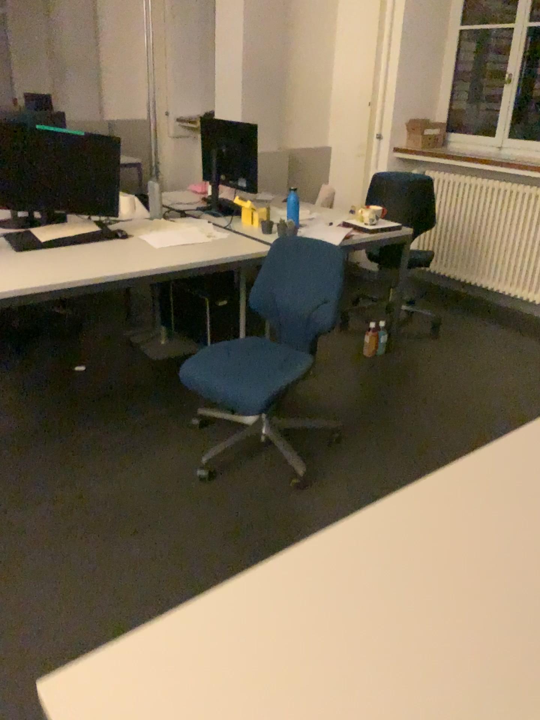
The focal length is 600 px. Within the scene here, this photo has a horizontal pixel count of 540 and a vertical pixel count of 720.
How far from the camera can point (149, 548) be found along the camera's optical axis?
2002mm

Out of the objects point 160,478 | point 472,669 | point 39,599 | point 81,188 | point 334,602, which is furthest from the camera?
point 81,188

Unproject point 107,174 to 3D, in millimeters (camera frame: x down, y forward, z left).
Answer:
(-831, 2809, 757)

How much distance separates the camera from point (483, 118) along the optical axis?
437cm

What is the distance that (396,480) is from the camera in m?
2.38

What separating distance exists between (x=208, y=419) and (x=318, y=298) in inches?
31.3

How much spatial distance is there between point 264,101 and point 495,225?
6.16 feet

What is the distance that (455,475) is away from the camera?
3.95 ft

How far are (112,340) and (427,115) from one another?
2.85 m

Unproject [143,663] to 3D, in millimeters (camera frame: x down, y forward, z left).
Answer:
(409, 789, 165)

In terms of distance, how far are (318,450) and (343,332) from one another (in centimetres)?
140

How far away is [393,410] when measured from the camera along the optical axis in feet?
9.56

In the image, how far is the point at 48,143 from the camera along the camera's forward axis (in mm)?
2598

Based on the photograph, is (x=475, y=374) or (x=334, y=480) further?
(x=475, y=374)

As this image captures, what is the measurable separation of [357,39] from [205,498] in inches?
141

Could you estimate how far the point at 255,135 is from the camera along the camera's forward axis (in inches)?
174

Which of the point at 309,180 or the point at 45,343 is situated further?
the point at 309,180

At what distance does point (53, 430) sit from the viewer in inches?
105

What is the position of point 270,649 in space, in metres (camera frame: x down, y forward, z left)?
(0.40, 0.81, 0.00)

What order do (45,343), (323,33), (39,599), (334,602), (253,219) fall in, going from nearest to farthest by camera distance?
(334,602) < (39,599) < (253,219) < (45,343) < (323,33)

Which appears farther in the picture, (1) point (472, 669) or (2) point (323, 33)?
(2) point (323, 33)

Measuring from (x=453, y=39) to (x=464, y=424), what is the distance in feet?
9.91

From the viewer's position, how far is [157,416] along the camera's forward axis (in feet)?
9.17
